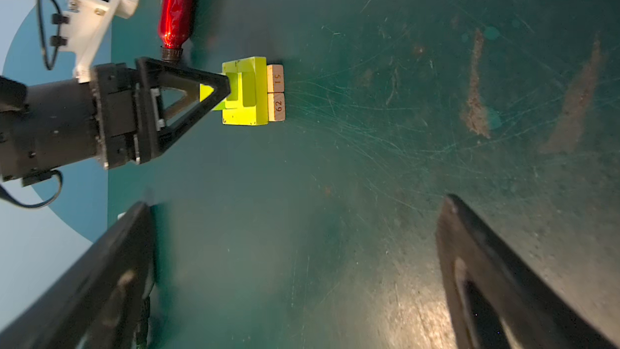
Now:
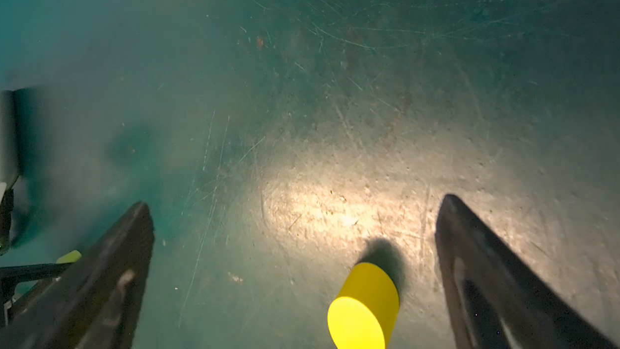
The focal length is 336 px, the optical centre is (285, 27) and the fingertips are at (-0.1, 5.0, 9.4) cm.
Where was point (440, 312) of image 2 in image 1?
out of view
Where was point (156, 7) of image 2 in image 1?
[248, 150]
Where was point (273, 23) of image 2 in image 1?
[336, 175]
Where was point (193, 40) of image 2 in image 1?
[276, 182]
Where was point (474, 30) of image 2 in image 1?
[505, 205]
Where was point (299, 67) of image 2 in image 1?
[360, 219]
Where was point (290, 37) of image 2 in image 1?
[350, 190]
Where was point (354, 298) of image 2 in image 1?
out of view
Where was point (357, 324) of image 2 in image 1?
out of view
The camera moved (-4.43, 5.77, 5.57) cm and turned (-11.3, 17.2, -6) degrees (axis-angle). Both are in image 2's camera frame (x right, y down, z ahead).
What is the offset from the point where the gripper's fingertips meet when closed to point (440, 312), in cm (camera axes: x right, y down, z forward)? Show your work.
In image 1: out of view, so can't triangulate
Depth by eye ≈ 17.5 cm
Right of the camera ≈ 8.1 cm
Down from the camera ≈ 13.9 cm
From the fingertips = (right, down, depth) - fingertips = (8.1, 13.9, 17.5) - (-0.1, 5.0, 9.4) = (8.2, 8.9, 8.1) cm
Between the fingers? no
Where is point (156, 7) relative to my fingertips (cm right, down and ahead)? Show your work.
In image 1: (248, 150)
Lens distortion: small, but non-square pixels can throw off triangulation
Depth by eye ≈ 29.4 cm
Right of the camera ≈ -11.3 cm
Down from the camera ≈ -1.6 cm
From the fingertips = (right, down, depth) - fingertips = (-11.3, -1.6, 29.4) - (-0.1, 5.0, 9.4) = (-11.2, -6.6, 20.0) cm
Between the fingers? no
